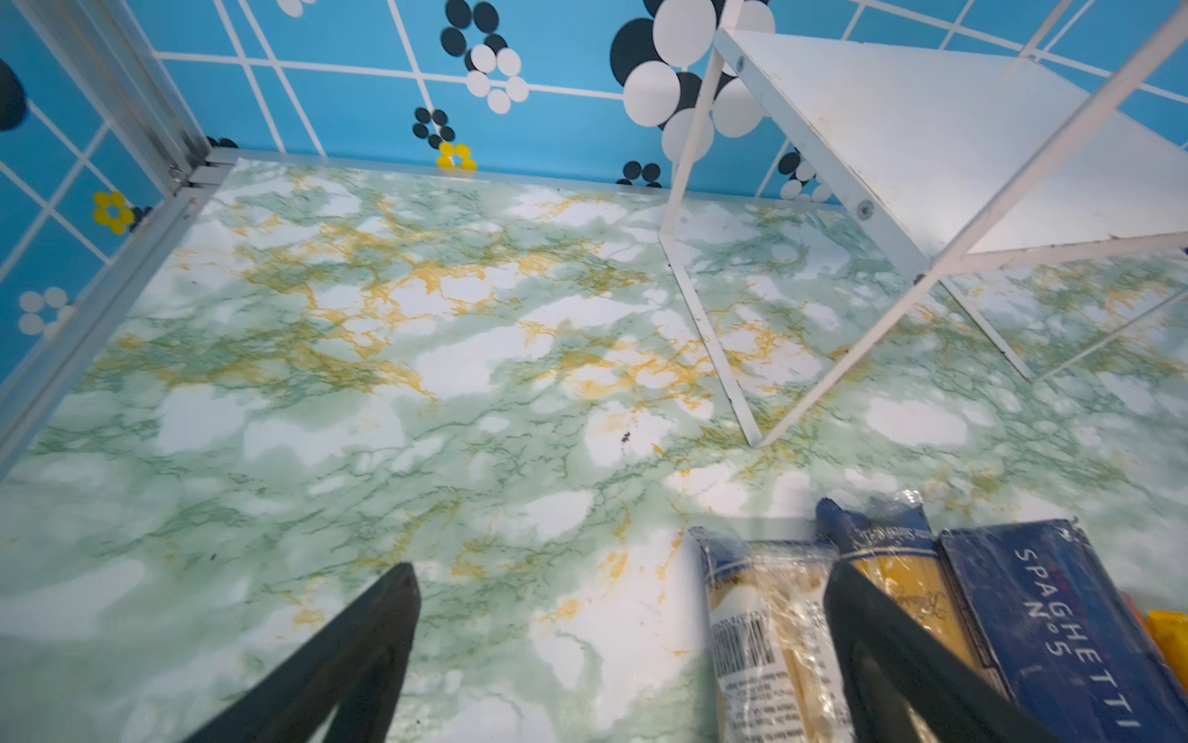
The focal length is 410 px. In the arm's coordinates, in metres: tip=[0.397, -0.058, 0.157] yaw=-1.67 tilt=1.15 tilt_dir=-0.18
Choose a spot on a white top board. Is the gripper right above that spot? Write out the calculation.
White top board: at (930, 122)
Where the gripper would land: (569, 649)
Error right in the picture ≈ 0.176 m
Error up in the picture ≈ 0.214 m
Picture right, in the arm's axes = (cos(yaw), sin(yaw)) = (cos(-1.67), sin(-1.67)) = (-0.099, -0.995)
Picture up, in the arm's axes = (-sin(yaw), cos(yaw)) = (0.995, -0.099)
Move = error right × picture right + error up × picture up = 0.176 × (-0.099, -0.995) + 0.214 × (0.995, -0.099) = (0.196, -0.196) m
New position = tip + move = (0.397, -0.058) + (0.196, -0.196) = (0.593, -0.254) m
Distance to move = √(0.196² + (-0.196)²) = 0.277 m
Lined up (within 0.02 m)? 0.277 ≥ 0.02, so no
